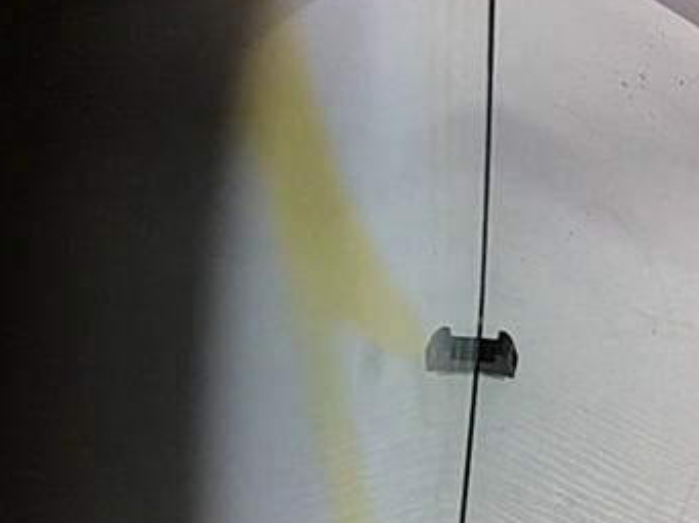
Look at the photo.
Prompt: Quick one: depth of the whiteboard located at (482,214)? (in inches) Return JSON.
Response: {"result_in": 15.4}

Prompt: Please give distance of the whiteboard located at (482,214) from pixel (589,56). (in inches) Return JSON.
Response: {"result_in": 7.5}

Prompt: Let me check the distance from pixel (406,489) to pixel (601,364). (in inches) Return JSON.
Response: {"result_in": 5.3}

